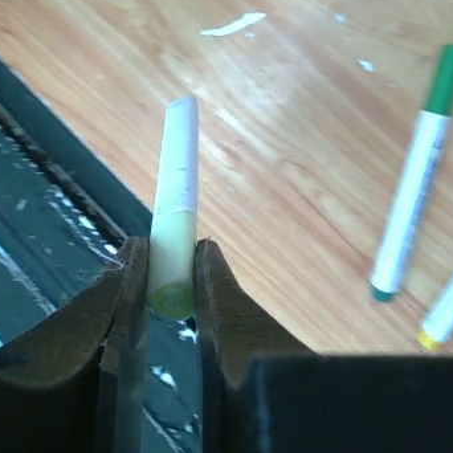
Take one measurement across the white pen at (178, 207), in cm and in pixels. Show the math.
Actual span ≈ 1.2 cm
Opposite edges: (153, 206), (196, 208)
Span in the image = √((196 − 153)² + (208 − 206)²) = 43 px
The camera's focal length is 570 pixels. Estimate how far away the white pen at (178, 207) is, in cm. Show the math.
Distance from the camera = focal length × actual span ÷ span in the image = 570 × 1.2 ÷ 43 = 15.9 cm
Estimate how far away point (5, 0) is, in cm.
35.3
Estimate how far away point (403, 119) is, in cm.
26.6
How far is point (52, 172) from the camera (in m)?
0.36
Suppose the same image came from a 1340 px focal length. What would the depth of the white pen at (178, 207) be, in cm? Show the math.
Distance from the camera = focal length × actual span ÷ span in the image = 1340 × 1.2 ÷ 43 = 37.4 cm
